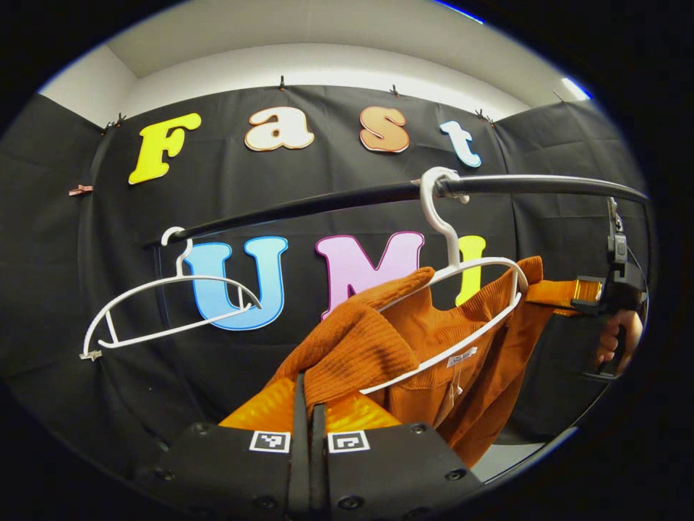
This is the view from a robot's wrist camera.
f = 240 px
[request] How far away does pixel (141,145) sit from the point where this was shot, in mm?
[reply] 520 mm
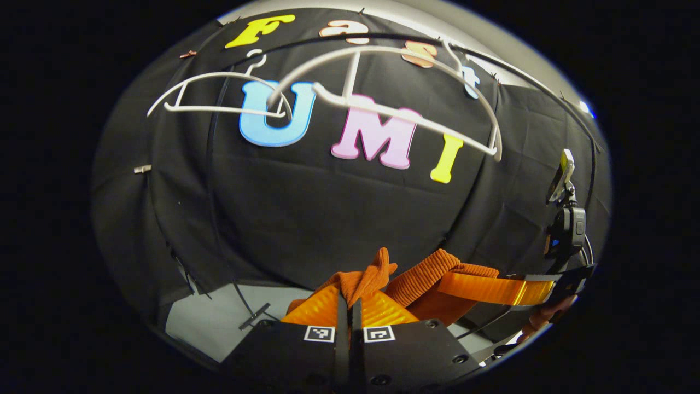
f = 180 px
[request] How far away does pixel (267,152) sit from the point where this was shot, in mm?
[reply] 579 mm
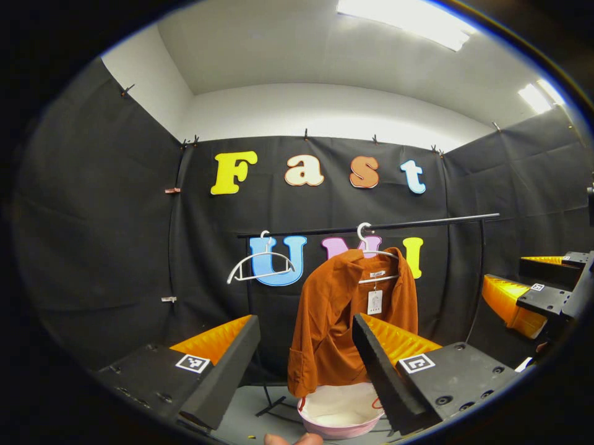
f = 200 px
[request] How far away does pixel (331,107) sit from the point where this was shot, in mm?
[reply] 1692 mm
